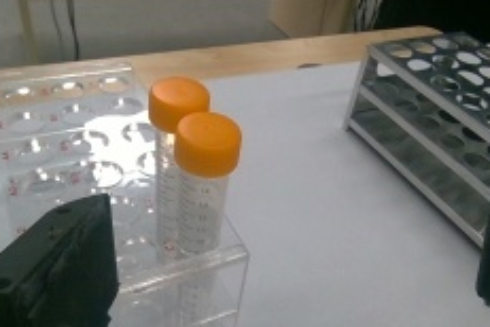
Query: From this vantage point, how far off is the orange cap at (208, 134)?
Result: 6 in
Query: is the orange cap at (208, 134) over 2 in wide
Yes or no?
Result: no
